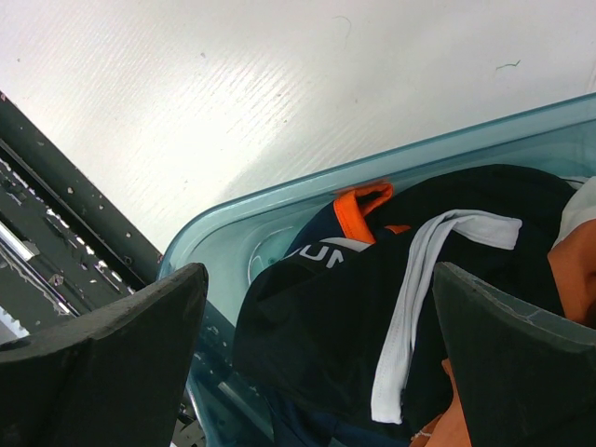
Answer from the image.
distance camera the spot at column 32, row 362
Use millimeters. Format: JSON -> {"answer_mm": 64}
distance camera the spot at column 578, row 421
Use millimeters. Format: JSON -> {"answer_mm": 64}
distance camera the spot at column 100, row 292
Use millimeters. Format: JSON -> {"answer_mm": 384}
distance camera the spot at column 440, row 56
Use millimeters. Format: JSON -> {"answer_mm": 292}
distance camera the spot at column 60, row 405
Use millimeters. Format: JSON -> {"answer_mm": 70}
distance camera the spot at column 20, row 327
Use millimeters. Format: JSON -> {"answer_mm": 405}
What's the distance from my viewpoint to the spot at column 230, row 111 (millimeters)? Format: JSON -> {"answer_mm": 331}
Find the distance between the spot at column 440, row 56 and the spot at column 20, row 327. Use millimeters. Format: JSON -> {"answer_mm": 452}
